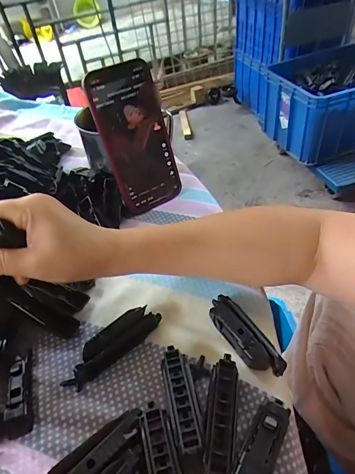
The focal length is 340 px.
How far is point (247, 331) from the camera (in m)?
0.272
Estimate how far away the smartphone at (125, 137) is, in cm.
38.7
